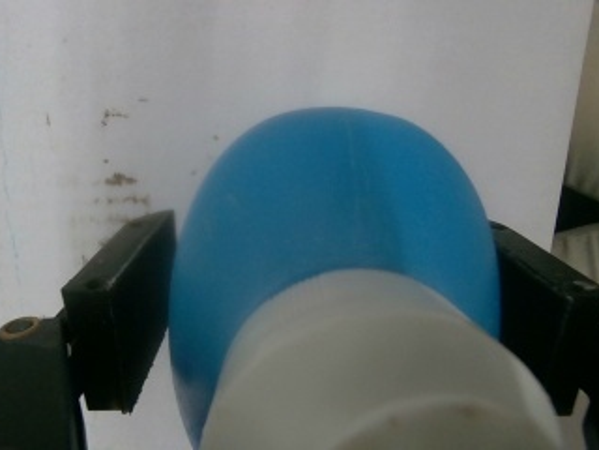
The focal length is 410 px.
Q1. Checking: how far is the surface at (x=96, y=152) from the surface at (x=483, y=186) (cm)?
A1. Roughly 20.7 cm.

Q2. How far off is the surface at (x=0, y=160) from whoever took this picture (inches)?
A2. Roughly 8.0 in.

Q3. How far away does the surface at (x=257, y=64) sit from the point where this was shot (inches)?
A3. Roughly 8.0 in.

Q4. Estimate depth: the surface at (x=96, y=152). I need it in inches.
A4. Roughly 8.1 in.

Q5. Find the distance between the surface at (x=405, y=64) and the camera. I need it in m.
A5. Roughly 0.209 m.

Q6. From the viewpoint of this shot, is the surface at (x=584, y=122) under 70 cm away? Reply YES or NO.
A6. YES.

